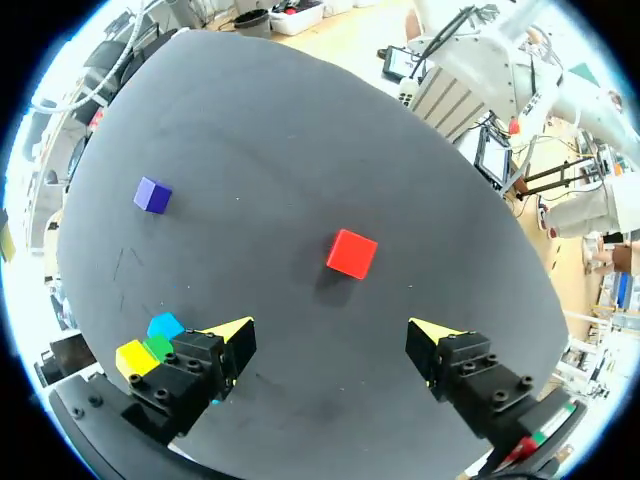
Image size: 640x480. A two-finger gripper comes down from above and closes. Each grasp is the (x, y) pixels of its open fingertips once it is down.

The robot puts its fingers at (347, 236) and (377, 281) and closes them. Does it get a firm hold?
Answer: No

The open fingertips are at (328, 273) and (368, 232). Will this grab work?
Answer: Yes

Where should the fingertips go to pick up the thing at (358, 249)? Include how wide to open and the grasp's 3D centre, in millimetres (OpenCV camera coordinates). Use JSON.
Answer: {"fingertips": [[320, 242], [376, 265]], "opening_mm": 52, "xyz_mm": [16, 8, 179]}

